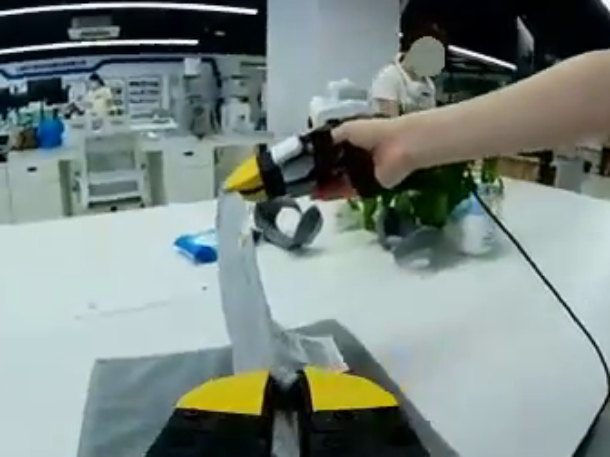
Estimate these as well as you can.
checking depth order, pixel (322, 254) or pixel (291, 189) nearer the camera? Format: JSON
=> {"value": "pixel (291, 189)"}
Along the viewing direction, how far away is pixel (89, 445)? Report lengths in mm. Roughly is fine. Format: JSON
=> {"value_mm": 298}
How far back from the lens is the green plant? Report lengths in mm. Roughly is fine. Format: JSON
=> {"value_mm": 784}
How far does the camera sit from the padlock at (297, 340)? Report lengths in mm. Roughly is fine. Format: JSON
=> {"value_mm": null}
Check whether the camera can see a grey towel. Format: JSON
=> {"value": true}
